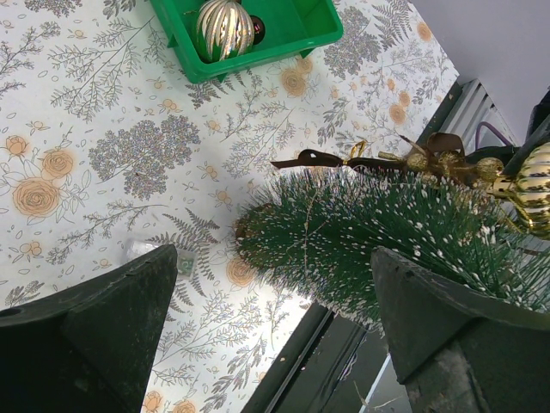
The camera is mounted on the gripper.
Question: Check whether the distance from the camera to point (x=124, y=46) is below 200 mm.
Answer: No

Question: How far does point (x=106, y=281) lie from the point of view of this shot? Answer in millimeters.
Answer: About 97 mm

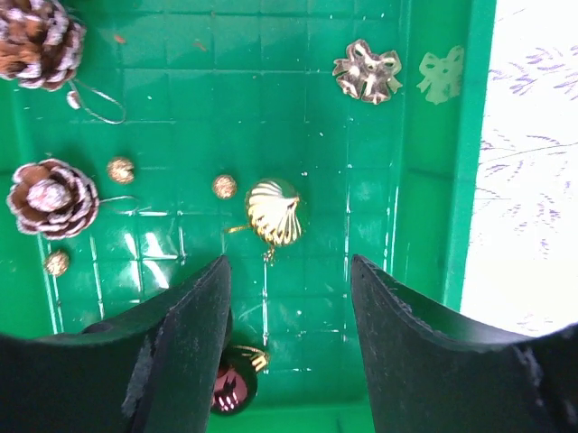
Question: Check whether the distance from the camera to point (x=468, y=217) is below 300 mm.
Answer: Yes

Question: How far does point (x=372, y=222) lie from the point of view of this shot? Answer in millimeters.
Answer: About 222 mm

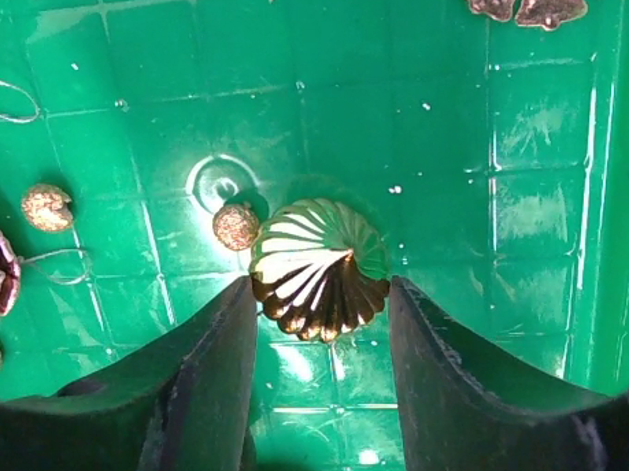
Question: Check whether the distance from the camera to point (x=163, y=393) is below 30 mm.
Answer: No

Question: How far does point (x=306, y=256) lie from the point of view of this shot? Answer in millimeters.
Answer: About 138 mm

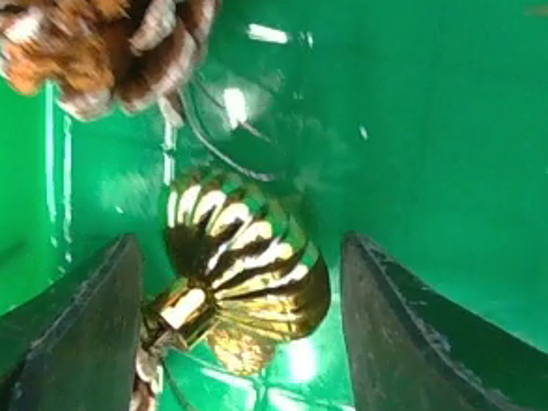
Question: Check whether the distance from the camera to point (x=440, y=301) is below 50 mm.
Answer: No

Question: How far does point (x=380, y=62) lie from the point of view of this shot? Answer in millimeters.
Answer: About 137 mm

